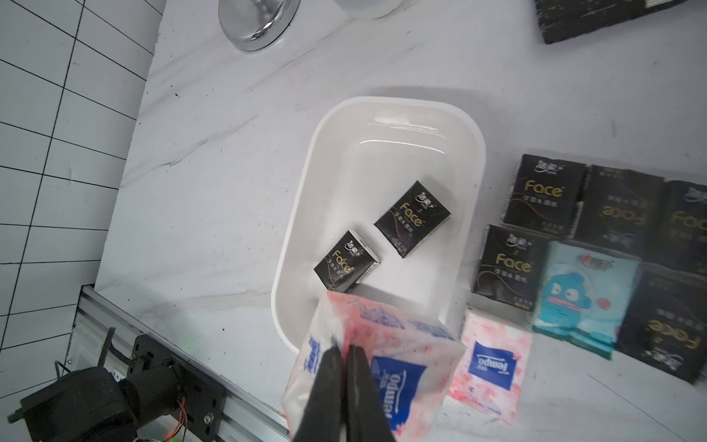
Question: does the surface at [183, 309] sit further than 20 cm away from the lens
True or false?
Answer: True.

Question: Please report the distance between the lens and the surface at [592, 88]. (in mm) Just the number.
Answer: 231

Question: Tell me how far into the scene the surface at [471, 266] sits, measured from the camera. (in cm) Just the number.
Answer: 25.1

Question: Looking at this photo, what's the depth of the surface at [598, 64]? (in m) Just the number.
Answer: 0.231

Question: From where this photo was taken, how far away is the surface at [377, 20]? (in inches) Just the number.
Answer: 12.6

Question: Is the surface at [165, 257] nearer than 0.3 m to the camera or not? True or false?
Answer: False.

